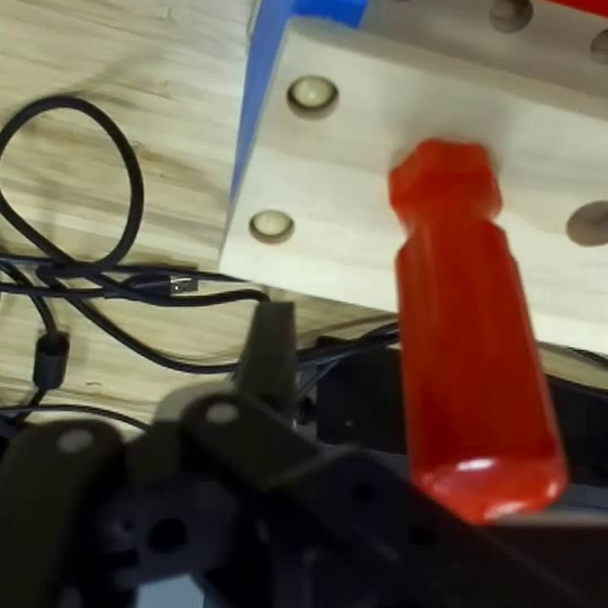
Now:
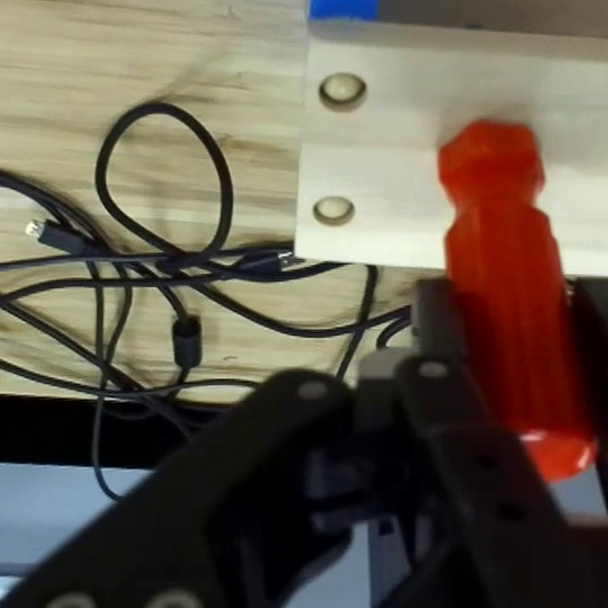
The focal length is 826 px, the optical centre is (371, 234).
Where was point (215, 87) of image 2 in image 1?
[137, 91]
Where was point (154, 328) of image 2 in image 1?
[16, 341]
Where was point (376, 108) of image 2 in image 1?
[344, 120]
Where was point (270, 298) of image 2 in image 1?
[151, 325]
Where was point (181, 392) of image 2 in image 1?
[32, 415]
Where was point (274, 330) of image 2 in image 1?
[149, 359]
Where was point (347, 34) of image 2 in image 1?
[330, 35]
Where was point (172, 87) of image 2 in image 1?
[90, 83]
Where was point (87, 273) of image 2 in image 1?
out of view
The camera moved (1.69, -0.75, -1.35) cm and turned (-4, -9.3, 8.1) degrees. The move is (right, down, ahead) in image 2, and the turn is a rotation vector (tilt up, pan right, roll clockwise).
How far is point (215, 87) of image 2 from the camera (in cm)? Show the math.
In image 1: (137, 91)
Lens distortion: small
Corrected for the turn = (137, 91) rotated by (4, 9.3, -8.1) degrees = (253, 61)
Disparity in x = 253 − 215 = 38 px
Pixels from centre = 253 − 371 = -118 px
Depth = (focal length × move right − pixels from centre × move ahead) / disparity = (826 × 1.69 − (-118) × (-1.35)) / 38 = (1395.94 − 159.3) / 38 = 1236.64 / 38 = 32.5 cm
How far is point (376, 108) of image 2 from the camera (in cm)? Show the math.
In image 1: (344, 120)
Lens distortion: small
Corrected for the turn = (344, 120) rotated by (4, 9.3, -8.1) degrees = (458, 55)
Disparity in x = 458 − 376 = 82 px
Pixels from centre = 458 − 371 = 87 px
Depth = (focal length × move right − pixels from centre × move ahead) / disparity = (826 × 1.69 − 87 × (-1.35)) / 82 = (1395.94 − (-117.45)) / 82 = 1513.39 / 82 = 18.5 cm
